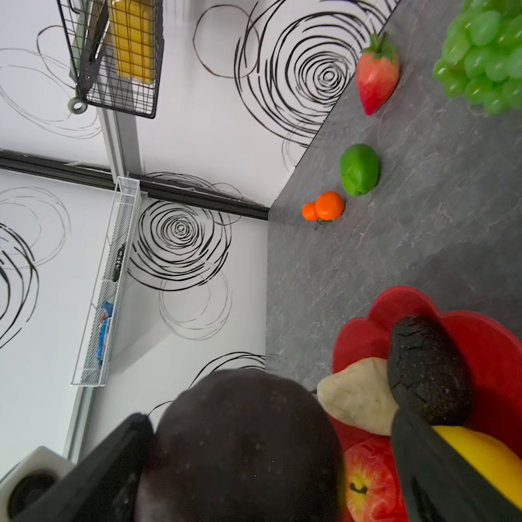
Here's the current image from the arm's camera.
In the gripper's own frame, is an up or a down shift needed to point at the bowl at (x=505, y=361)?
Down
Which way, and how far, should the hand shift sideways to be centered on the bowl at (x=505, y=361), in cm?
14.6cm right
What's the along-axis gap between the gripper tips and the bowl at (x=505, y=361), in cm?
Around 7.0cm
